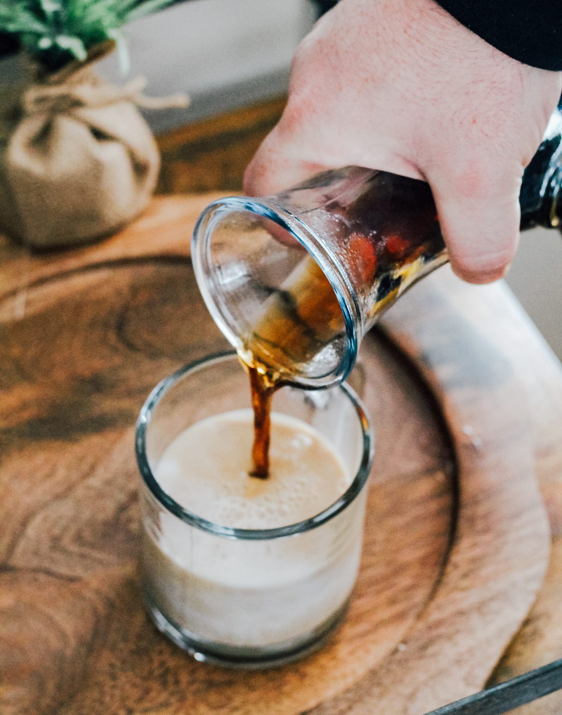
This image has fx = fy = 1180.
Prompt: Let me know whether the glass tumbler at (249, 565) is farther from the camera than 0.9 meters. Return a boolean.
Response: false

